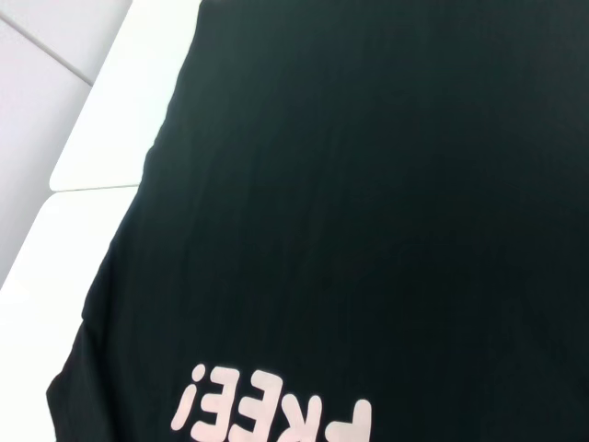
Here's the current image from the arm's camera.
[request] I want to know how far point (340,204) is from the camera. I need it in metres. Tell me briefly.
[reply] The picture puts point (340,204) at a depth of 0.427 m.
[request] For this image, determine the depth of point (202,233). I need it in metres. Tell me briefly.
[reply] The depth of point (202,233) is 0.509 m.
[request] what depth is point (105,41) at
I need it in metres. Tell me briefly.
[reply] The depth at point (105,41) is 0.821 m.
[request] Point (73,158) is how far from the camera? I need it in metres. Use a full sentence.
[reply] By my estimate, point (73,158) is 0.733 m from the camera.
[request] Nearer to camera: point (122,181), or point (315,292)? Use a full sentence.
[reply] In this photo, of point (122,181) and point (315,292), the one closer to the camera is point (315,292).
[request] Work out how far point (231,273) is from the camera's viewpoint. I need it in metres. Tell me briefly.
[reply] The picture puts point (231,273) at a depth of 0.465 m.
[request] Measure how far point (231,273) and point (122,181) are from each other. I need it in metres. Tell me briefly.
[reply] Point (231,273) and point (122,181) sit about 0.239 m from each other.
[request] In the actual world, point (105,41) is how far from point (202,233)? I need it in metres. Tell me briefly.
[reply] Point (105,41) and point (202,233) sit about 0.458 m from each other.
